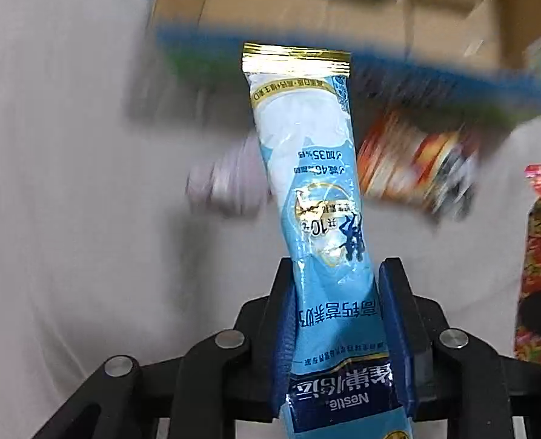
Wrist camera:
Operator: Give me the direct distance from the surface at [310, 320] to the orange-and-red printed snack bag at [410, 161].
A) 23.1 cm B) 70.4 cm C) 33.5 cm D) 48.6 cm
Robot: A)
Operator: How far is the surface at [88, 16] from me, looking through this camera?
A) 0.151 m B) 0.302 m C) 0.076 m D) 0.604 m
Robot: B)
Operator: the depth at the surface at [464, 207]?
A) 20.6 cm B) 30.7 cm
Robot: B)
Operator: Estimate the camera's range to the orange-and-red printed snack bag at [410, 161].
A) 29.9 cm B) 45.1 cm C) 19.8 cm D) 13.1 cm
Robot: A)
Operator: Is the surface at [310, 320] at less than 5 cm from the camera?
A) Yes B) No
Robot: B)
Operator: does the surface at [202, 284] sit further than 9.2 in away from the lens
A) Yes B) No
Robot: A)
